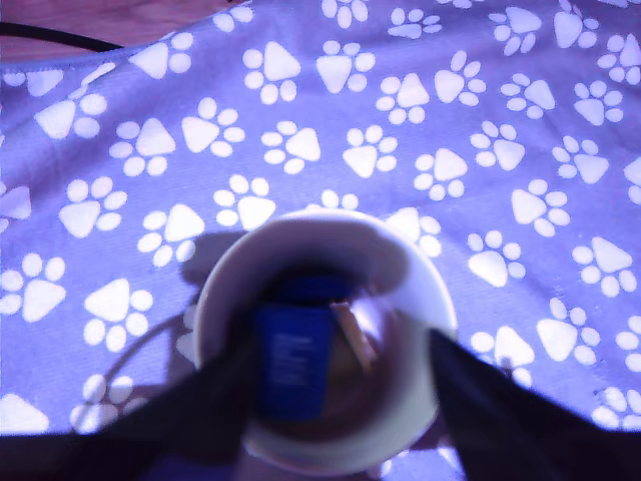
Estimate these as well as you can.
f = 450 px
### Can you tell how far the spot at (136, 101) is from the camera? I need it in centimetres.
22.8 centimetres

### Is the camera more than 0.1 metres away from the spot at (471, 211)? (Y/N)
Y

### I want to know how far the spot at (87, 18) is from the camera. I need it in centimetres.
27.3 centimetres

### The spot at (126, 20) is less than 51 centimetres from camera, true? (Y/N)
Y

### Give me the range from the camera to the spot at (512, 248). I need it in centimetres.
23.8 centimetres

